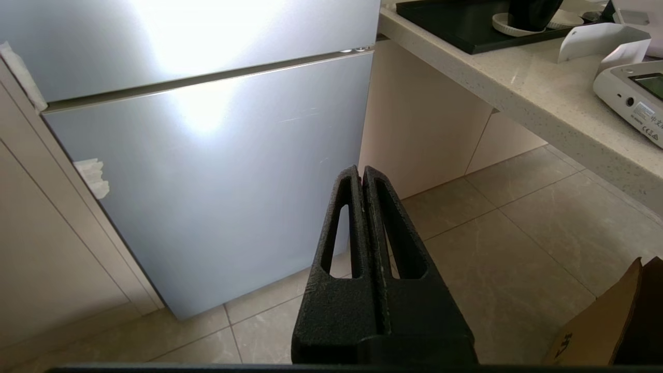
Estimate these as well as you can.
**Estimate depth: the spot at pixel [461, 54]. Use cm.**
~61.4 cm.

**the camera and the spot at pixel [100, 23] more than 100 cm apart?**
No.

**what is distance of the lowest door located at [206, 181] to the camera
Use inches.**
~29.4 in.

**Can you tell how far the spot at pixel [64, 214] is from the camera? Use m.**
~0.732 m.

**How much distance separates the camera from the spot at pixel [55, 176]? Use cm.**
~67.2 cm.

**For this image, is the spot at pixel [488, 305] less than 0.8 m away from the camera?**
No.

